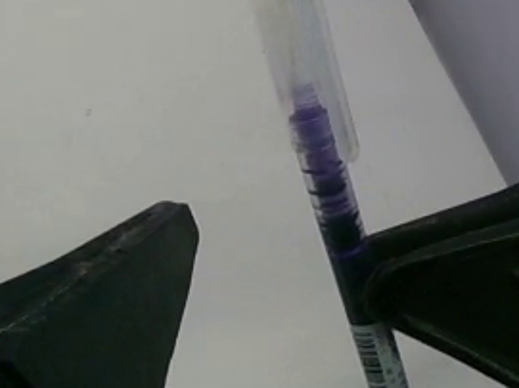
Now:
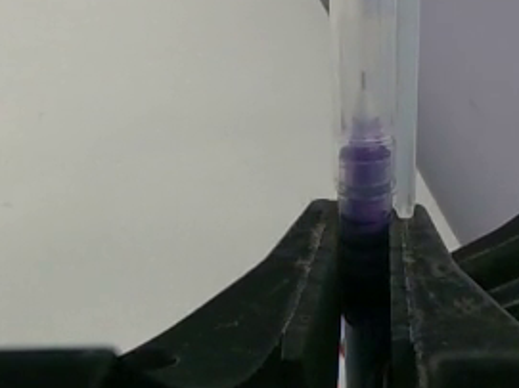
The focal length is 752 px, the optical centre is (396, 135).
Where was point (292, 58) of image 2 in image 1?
[379, 57]
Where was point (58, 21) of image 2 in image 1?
[162, 15]
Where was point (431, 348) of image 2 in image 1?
on the gripper
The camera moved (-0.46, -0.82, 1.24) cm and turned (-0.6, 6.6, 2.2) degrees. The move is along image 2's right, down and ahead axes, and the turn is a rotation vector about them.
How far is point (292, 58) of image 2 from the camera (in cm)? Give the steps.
Match in image 1: (379, 57)
Lens distortion: small
With the camera's turn undone = (379, 57) rotated by (0.6, -6.6, -2.2) degrees = (288, 51)
Parallax in y = 51 - 58 = -7 px, too small to triangulate
Depth by eye ~ 75.5 cm
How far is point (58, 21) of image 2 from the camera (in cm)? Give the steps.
Match in image 1: (162, 15)
Lens distortion: small
With the camera's turn undone = (162, 15) rotated by (0.6, -6.6, -2.2) degrees = (58, 13)
Parallax in y = 13 - 21 = -8 px, too small to triangulate
Depth by eye ~ 54.7 cm
